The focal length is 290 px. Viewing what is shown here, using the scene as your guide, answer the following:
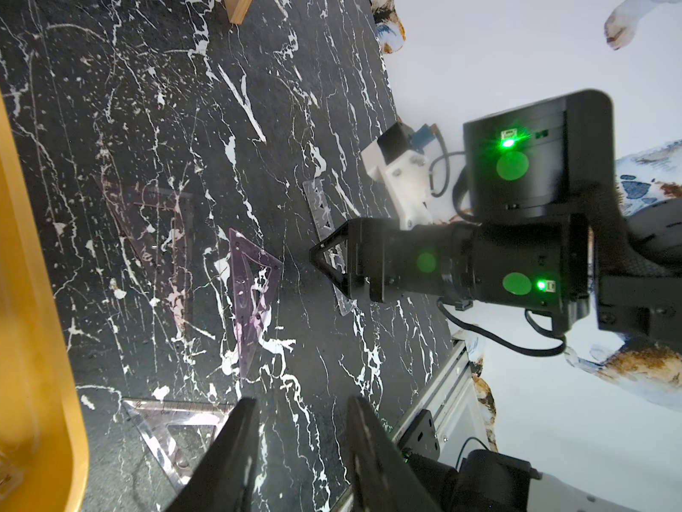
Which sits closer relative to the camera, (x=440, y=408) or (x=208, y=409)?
(x=208, y=409)

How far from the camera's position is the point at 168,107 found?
0.224 m

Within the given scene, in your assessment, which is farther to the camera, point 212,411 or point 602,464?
point 602,464

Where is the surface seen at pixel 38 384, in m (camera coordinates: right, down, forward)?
(-0.170, 0.068, 0.140)

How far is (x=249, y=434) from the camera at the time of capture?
0.256 feet

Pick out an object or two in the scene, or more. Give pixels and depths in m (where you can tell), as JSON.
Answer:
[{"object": "clear stencil ruler", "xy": [322, 208]}, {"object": "smaller purple set square", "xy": [252, 289], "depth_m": 0.262}, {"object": "clear set square", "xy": [175, 425]}, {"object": "faint purple set square", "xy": [154, 231], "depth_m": 0.203}]

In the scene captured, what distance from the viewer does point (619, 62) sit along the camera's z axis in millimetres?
419

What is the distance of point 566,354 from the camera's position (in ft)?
1.738

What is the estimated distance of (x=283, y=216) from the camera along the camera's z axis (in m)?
0.305

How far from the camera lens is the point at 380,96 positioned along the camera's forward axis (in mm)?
511

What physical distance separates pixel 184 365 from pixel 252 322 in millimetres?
66

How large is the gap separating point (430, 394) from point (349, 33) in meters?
0.563

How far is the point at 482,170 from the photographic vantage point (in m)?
0.196

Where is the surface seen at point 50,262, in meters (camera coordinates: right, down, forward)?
(-0.181, 0.004, 0.155)

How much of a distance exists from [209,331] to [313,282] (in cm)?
12.7

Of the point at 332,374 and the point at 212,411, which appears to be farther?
the point at 332,374

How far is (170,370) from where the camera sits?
201 mm

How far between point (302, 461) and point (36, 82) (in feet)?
1.173
